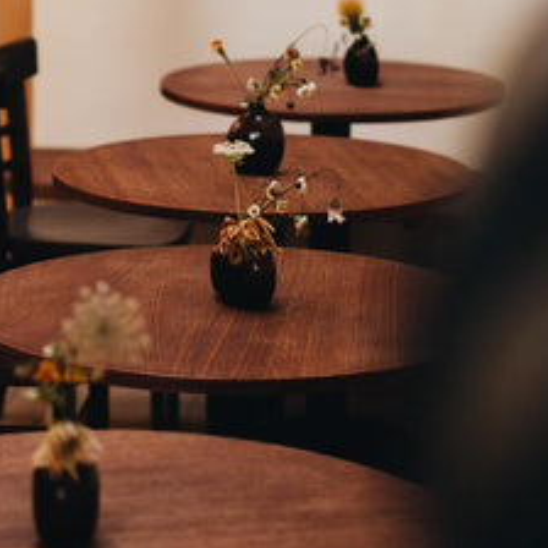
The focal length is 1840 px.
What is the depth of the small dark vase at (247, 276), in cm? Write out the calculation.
Endpoints: (210, 280), (276, 280)
Actual size ≈ 9.8 cm
Size in pixels = 276 − 210 = 66 px
Depth = focal length × actual size ÷ size in pixels = 1840 × 9.8 ÷ 66 = 273.2 cm
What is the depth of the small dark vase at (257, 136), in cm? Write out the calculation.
Endpoints: (255, 104), (255, 176)
Actual size ≈ 13.7 cm
Size in pixels = 176 − 104 = 72 px
Depth = focal length × actual size ÷ size in pixels = 1840 × 13.7 ÷ 72 = 350.1 cm
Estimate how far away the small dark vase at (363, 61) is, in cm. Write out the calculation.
Endpoints: (361, 34), (361, 89)
Actual size ≈ 12.8 cm
Size in pixels = 89 − 34 = 55 px
Depth = focal length × actual size ÷ size in pixels = 1840 × 12.8 ÷ 55 = 428.2 cm
